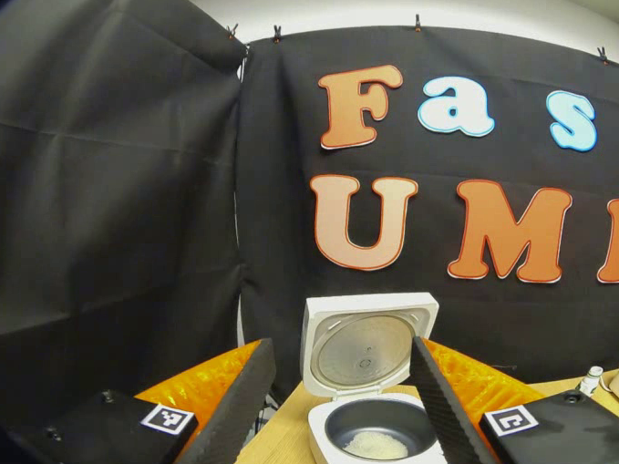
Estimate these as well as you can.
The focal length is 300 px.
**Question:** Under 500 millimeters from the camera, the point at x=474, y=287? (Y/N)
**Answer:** N

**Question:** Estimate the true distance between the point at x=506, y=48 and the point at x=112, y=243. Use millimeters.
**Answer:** The distance is about 1295 millimeters.

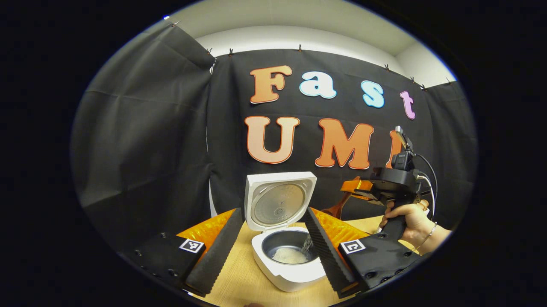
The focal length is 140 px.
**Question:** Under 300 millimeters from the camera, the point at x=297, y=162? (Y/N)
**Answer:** N

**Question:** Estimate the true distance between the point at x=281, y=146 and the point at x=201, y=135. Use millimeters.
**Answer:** The distance is about 513 millimeters.

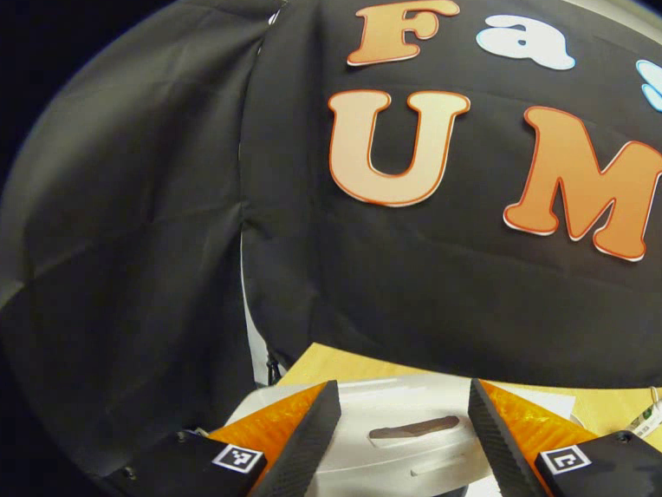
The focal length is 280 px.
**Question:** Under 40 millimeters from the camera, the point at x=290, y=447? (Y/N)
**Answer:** N

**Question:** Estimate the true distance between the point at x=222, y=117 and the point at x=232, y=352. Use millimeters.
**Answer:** The distance is about 769 millimeters.

